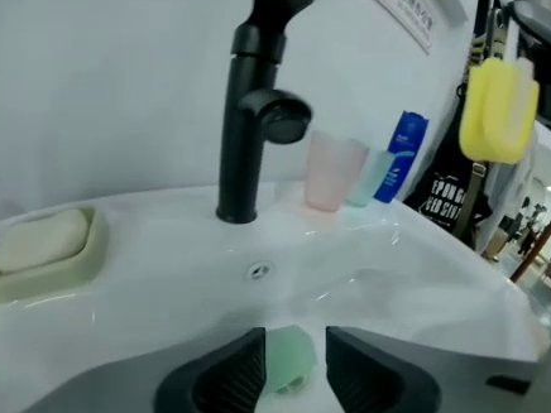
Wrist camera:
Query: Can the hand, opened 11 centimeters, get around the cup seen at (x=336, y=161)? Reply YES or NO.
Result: YES
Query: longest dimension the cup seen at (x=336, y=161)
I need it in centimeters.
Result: Approximately 9.6 centimeters
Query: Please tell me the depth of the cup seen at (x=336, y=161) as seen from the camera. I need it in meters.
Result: Approximately 0.225 meters
